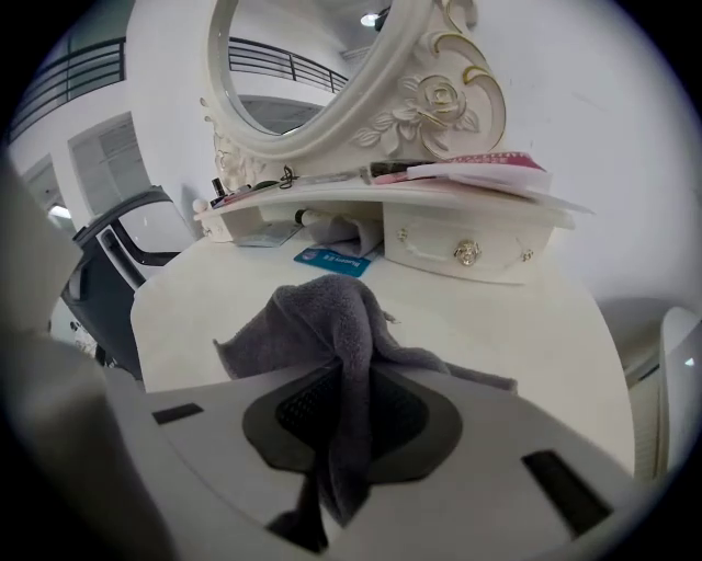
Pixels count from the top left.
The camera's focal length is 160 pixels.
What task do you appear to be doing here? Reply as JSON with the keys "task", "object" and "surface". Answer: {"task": "wiping or handling a cloth", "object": "grey cloth", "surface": "white dressing table"}
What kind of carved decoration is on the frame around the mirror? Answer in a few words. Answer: Roses and leaves with gold-edged scrolls
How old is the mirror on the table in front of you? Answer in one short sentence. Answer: I can't tell the mirror's age from a photo.
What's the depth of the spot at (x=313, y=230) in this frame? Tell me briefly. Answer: It's about 203 millimetres away.
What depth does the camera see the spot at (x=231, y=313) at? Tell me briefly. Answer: 176 millimetres, roughly.
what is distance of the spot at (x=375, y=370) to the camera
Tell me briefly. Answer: It's roughly 86 millimetres from the lens.
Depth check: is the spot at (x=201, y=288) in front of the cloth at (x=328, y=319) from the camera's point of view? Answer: No.
